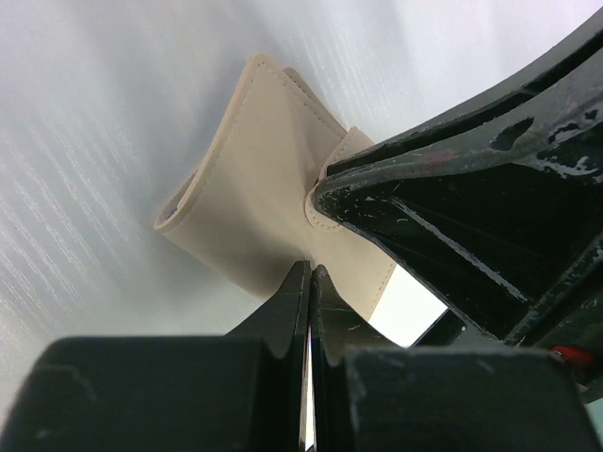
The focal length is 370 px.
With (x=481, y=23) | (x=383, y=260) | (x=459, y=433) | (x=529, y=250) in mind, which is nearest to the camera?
(x=459, y=433)

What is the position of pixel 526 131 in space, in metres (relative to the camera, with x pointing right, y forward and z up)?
(0.044, 0.072, 0.019)

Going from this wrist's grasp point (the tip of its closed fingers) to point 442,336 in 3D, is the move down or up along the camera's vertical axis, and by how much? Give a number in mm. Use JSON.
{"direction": "down", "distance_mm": 49}

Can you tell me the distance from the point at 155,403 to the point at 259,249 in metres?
0.106

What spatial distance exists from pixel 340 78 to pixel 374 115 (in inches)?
0.97

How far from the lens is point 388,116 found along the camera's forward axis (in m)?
0.179

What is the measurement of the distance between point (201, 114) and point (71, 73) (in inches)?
1.58

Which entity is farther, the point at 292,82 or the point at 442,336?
the point at 442,336

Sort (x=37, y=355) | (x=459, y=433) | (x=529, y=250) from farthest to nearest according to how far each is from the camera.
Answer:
1. (x=37, y=355)
2. (x=529, y=250)
3. (x=459, y=433)

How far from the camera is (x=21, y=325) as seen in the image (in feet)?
0.363

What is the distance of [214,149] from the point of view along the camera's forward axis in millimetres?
118

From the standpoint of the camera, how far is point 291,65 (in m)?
0.147

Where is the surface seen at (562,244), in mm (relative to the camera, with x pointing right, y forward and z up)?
(61, 87, -4)

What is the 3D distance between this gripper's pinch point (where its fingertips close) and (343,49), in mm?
98

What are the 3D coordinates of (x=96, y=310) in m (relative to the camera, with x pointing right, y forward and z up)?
(-0.070, 0.121, -0.028)

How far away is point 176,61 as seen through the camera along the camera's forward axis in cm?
12.4

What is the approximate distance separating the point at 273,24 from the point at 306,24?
0.015 meters

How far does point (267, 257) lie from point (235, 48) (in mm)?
78

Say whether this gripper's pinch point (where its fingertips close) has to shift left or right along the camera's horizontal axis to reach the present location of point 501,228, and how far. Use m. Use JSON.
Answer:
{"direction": "right", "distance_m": 0.050}

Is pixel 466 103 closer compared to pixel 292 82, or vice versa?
pixel 466 103

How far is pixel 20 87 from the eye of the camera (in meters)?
0.103

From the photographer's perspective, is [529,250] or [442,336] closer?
[529,250]

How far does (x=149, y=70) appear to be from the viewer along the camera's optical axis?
0.394 ft

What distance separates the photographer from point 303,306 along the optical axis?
99mm

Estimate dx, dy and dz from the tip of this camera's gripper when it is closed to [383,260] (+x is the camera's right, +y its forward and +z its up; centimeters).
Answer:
(3.6, 2.4, 0.3)

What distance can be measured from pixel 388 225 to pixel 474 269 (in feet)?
0.097

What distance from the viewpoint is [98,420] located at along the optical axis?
3.0 centimetres
